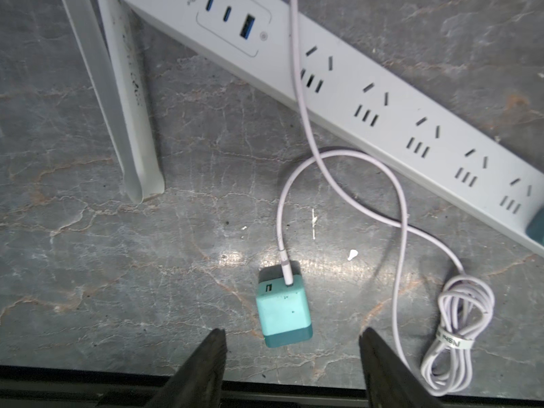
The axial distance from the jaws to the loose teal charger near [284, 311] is 2.6 inches.
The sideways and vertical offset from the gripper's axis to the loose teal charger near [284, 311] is 0.2 inches to the left and 2.6 inches down.
